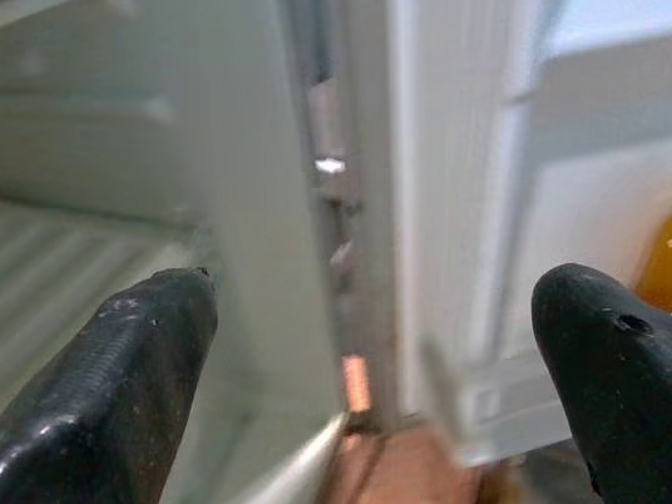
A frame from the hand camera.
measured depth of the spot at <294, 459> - 0.496 metres
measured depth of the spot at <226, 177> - 0.362 metres
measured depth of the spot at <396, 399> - 0.500 metres
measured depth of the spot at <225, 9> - 0.285 metres
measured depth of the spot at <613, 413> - 0.073 metres
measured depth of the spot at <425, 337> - 0.406 metres
